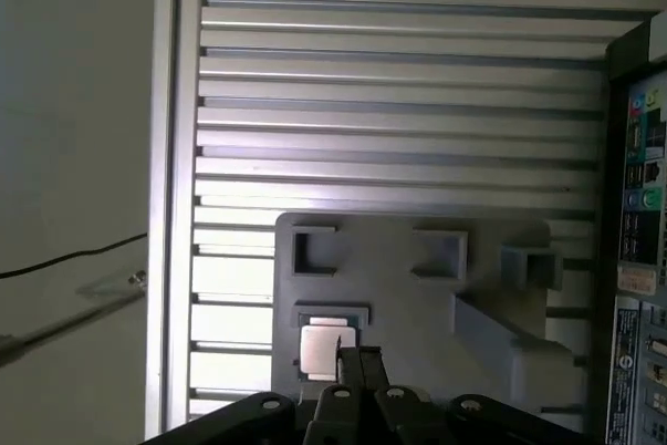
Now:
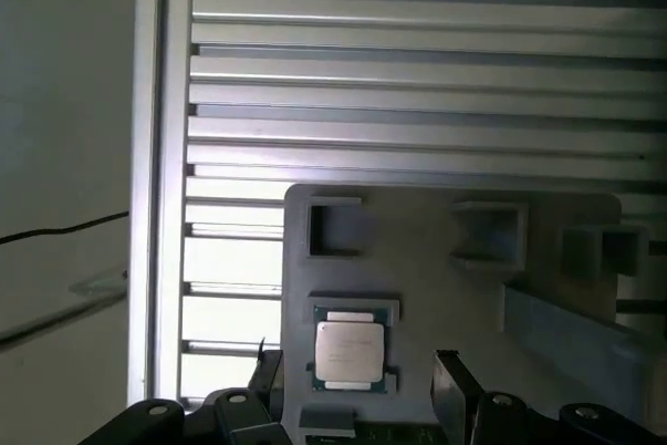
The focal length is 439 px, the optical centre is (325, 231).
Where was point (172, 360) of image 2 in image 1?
[182, 357]
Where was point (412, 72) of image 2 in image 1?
[379, 120]
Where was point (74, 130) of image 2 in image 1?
[80, 140]
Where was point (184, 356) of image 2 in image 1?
[192, 354]
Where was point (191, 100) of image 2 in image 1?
[198, 143]
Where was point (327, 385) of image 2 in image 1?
[310, 377]
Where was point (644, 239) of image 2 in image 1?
[559, 259]
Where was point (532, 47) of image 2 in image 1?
[478, 100]
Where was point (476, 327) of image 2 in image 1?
[432, 329]
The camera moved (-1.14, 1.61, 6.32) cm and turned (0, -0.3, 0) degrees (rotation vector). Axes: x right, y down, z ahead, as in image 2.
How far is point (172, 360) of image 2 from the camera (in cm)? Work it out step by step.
Match in image 1: (182, 357)
Lens distortion: small
Without the rotation = (182, 357) rotated by (0, 0.3, 0) degrees = (185, 357)
Disparity in x = 185 − 172 = 13 px
Pixels from centre = 185 − 325 = -140 px
Depth = (focal length × move right − pixels from centre × move ahead) ÷ disparity = (439 × (-1.14) − (-140) × 6.32) ÷ 13 = (-500.46 − (-884.8)) ÷ 13 = 384.34 ÷ 13 = 29.6 cm
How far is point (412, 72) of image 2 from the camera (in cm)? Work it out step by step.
Match in image 1: (379, 120)
Lens distortion: small
Without the rotation = (379, 120) rotated by (0, 0.3, 0) degrees = (381, 120)
Disparity in y = 120 − 72 = 48 px
Pixels from centre = 120 − 231 = -111 px
Depth = (focal length × move down − pixels from centre × move ahead) ÷ disparity = (439 × 1.61 − (-111) × 6.32) ÷ 48 = (706.79 − (-701.52)) ÷ 48 = 1408.31 ÷ 48 = 29.3 cm
